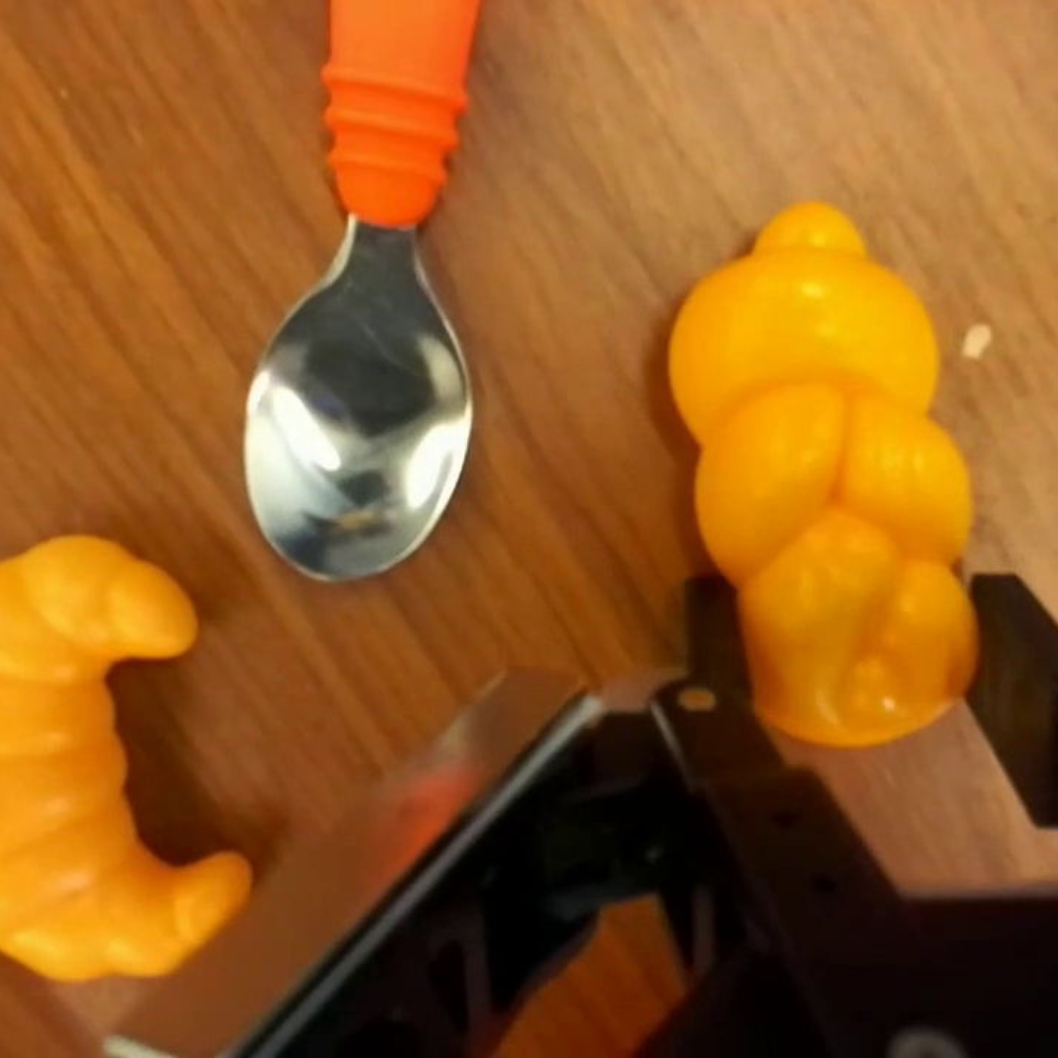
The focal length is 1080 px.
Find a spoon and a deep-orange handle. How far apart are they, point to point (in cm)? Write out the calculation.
Spoon: at (354, 445), depth ≈ 15.7 cm
Deep-orange handle: at (413, 83), depth ≈ 14.8 cm
Difference in the image plane ≈ 5.0 cm
Depth difference = 15.7 - 14.8 = 0.9 cm
Distance = √(difference in the image plane² + depth difference²) = √(5.0² + 0.9²) = 5.1 cm
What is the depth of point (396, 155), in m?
0.152
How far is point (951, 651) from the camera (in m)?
0.152
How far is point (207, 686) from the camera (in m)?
0.169
